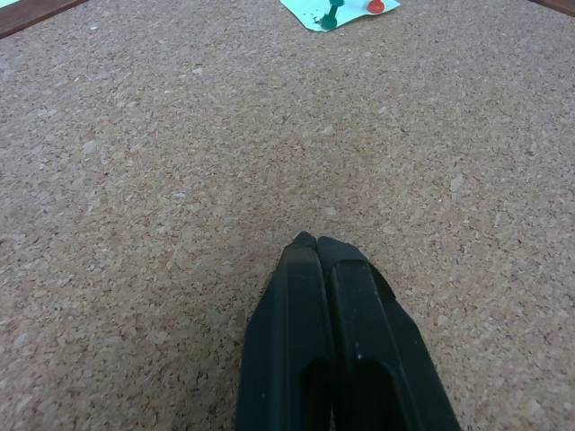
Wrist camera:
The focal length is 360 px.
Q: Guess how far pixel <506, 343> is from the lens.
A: 0.093 m
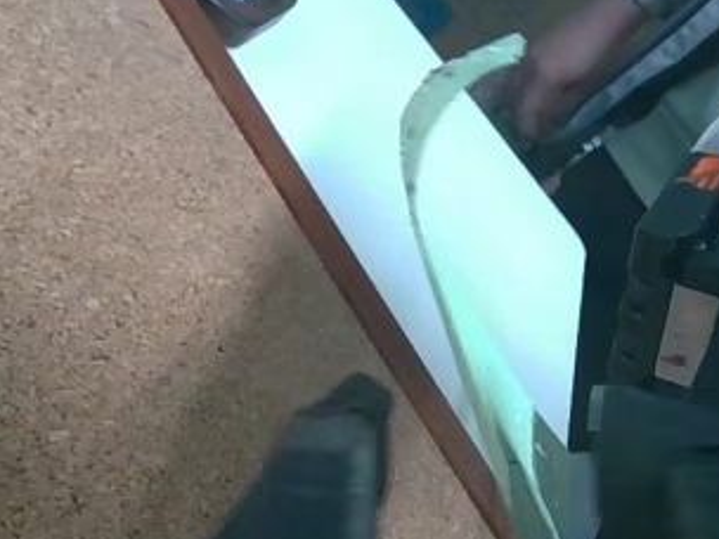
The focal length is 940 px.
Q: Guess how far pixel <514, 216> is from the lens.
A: 0.551 m
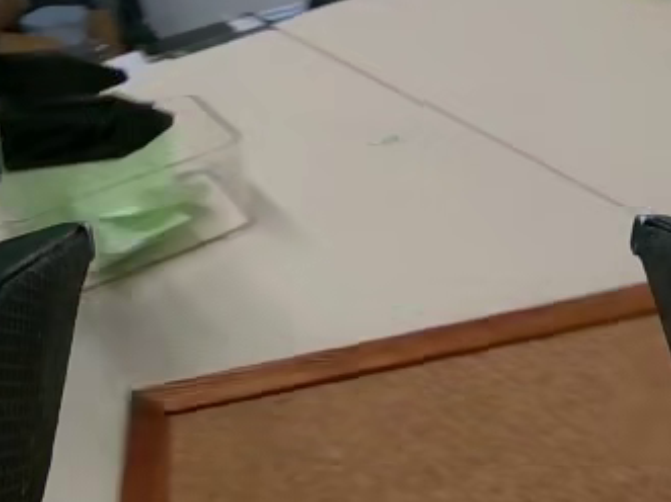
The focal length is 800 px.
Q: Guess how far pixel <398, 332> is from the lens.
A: 0.348 m
